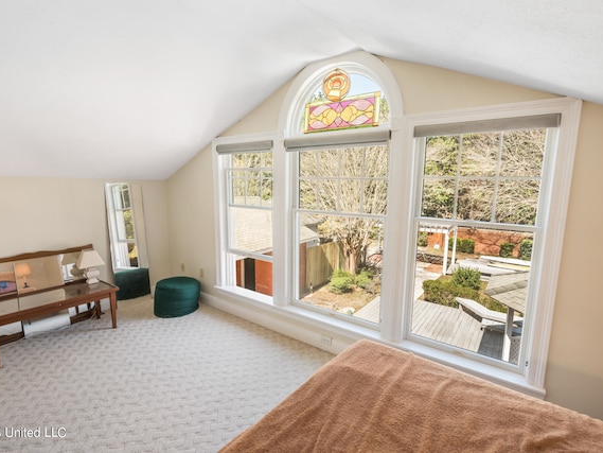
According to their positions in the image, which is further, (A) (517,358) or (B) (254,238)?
(B) (254,238)

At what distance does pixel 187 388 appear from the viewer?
2.31 metres

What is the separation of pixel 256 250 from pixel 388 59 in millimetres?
2290

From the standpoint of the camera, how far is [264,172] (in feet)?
10.7

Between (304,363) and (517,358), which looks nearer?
(517,358)

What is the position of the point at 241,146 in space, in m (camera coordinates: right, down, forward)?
(-0.64, -0.85, 3.24)

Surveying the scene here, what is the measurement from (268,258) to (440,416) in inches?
91.1

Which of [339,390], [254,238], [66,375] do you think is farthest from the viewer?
[254,238]

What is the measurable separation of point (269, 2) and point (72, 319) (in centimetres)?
358

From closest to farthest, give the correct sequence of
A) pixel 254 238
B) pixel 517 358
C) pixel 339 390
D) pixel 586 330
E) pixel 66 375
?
1. pixel 339 390
2. pixel 586 330
3. pixel 517 358
4. pixel 66 375
5. pixel 254 238

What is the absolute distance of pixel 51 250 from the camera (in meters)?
3.31

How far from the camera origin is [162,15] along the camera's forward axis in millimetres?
1780

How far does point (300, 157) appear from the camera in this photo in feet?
9.77

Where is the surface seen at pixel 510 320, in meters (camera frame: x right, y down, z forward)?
(1.50, 0.68, 2.10)

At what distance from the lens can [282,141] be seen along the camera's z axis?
9.55ft

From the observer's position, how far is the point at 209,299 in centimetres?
387

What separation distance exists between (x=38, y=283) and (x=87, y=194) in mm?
1047

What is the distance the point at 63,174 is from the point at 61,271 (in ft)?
3.41

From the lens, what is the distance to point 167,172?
399cm

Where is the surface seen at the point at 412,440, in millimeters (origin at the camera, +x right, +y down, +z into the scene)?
(444, 851, 1181)

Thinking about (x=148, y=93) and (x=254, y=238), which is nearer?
(x=148, y=93)

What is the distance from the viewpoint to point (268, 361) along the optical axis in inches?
104

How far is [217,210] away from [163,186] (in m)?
1.12
